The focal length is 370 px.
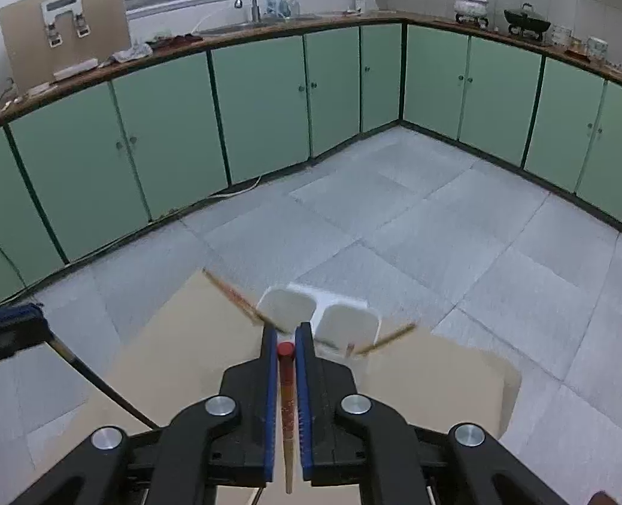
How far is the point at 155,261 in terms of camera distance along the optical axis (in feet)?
4.796

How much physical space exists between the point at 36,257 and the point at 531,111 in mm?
2560

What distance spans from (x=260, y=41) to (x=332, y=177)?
80.4 centimetres

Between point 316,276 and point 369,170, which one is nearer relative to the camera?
point 316,276

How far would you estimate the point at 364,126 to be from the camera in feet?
7.240

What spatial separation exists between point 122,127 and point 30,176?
422 mm

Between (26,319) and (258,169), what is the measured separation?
68.66 inches

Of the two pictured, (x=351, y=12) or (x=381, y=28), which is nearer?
(x=381, y=28)

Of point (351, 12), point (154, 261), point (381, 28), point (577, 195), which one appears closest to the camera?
point (154, 261)

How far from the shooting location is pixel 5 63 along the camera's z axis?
1.084m

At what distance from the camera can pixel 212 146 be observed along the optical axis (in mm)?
1592

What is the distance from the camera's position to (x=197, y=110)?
1446 mm

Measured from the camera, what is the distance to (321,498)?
14.82 inches

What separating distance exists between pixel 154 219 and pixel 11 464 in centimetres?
122.1

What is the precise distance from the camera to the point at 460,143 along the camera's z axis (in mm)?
2160

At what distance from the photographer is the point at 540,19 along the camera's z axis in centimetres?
147.5

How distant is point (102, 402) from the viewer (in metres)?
0.463

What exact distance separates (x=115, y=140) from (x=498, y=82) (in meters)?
1.984

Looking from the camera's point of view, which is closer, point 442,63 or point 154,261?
point 154,261

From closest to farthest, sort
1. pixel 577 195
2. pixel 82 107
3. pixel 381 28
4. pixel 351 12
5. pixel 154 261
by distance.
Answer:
1. pixel 82 107
2. pixel 154 261
3. pixel 577 195
4. pixel 381 28
5. pixel 351 12

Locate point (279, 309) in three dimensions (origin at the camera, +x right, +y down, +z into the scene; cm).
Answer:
(-4.0, 7.2, 46.6)

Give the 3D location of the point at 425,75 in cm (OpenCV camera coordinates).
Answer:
(75.8, -112.5, 209.1)

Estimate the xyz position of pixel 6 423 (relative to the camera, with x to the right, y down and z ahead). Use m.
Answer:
(-1.035, 0.613, 0.837)
